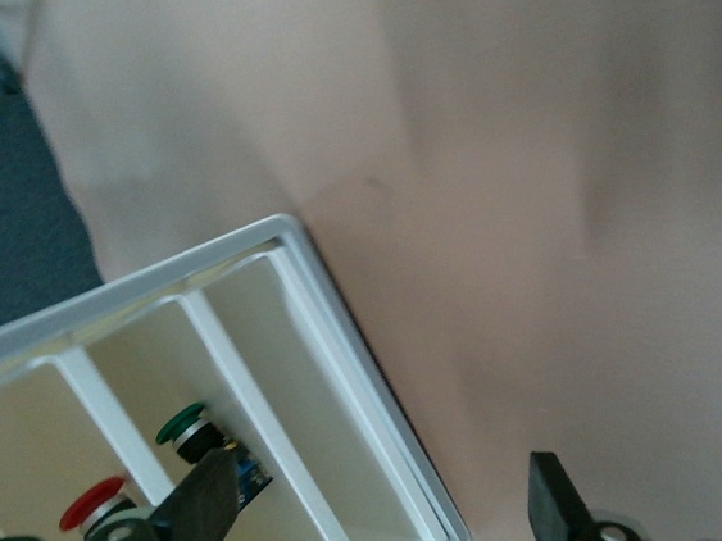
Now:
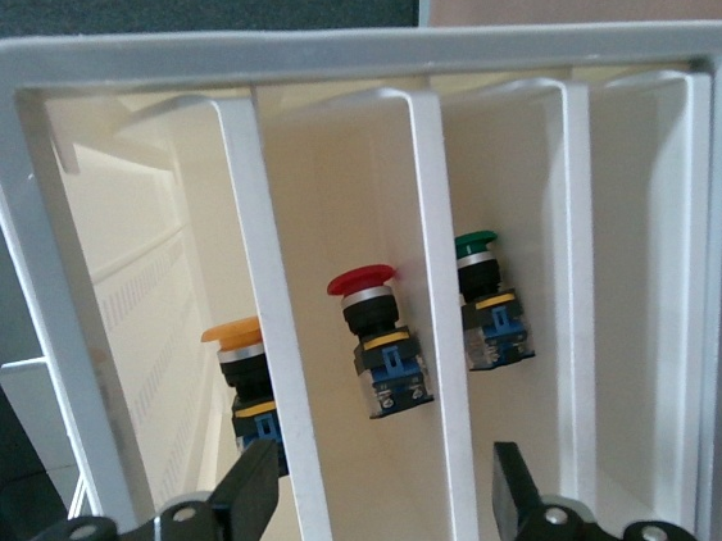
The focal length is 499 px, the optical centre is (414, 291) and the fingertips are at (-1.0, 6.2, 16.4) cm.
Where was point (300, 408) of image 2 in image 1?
out of view
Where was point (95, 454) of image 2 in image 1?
out of view
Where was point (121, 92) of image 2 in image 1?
out of view
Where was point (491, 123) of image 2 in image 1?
[153, 331]
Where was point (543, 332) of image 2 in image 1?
[268, 459]
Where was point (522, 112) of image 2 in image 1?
[166, 318]
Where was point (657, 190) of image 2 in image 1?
[294, 321]
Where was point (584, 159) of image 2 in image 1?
[218, 333]
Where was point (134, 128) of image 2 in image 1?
out of view
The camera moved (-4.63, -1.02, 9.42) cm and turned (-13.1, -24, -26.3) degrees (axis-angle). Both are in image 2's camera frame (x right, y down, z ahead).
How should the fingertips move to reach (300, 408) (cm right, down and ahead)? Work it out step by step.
Match in image 1: out of view, so can't triangulate
Depth ≈ 18.6 cm
Right of the camera = (x - centre x) × depth / focal length = (300 - 414) × 18.6 / 499 = -4.2 cm
Down from the camera = (y - centre y) × depth / focal length = (408 - 291) × 18.6 / 499 = 4.4 cm
Offset = (right, down, depth) - fingertips = (-4.2, 4.4, 18.6) - (-1.0, 6.2, 16.4) = (-3.2, -1.8, 2.2) cm
Between the fingers? no
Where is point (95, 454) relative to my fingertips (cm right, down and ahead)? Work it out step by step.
Match in image 1: out of view, so can't triangulate
Depth ≈ 16.5 cm
Right of the camera ≈ -10.7 cm
Down from the camera ≈ 5.5 cm
Offset = (right, down, depth) - fingertips = (-10.7, 5.5, 16.5) - (-1.0, 6.2, 16.4) = (-9.7, -0.7, 0.1) cm
Between the fingers? no
